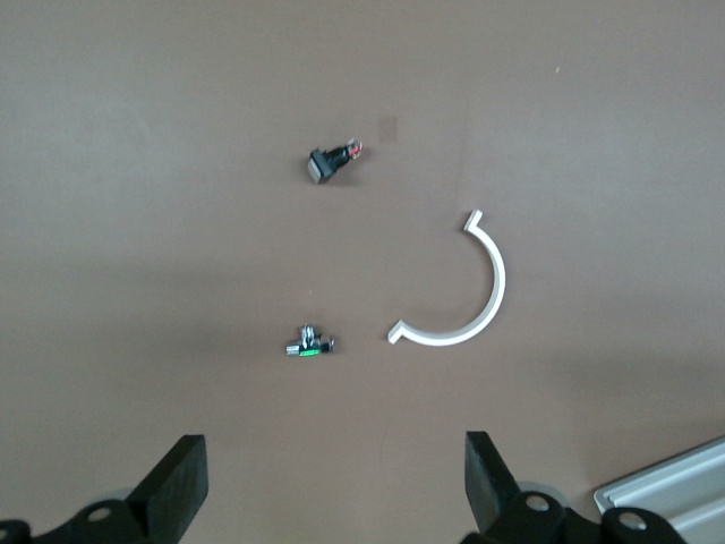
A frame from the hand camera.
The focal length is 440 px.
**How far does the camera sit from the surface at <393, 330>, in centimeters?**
55.4

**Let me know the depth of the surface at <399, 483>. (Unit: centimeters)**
60.2

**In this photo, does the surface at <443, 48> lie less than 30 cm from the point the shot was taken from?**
no

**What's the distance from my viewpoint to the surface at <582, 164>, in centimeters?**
53.7

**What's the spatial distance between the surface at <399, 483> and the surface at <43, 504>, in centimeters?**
49.7

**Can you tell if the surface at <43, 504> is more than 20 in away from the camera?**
yes

